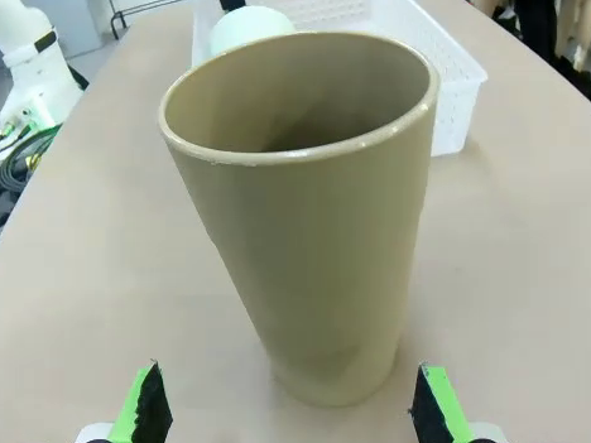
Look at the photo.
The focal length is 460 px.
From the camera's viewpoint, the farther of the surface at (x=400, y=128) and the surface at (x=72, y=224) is the surface at (x=72, y=224).
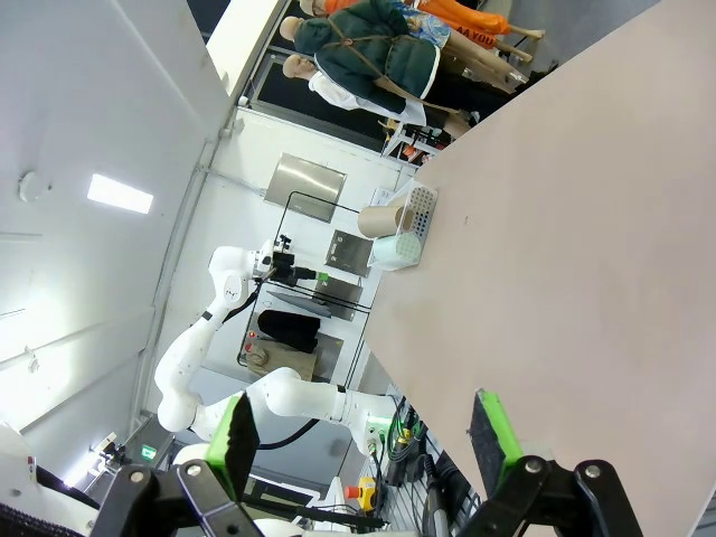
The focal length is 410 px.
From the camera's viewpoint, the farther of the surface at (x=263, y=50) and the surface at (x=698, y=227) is the surface at (x=263, y=50).
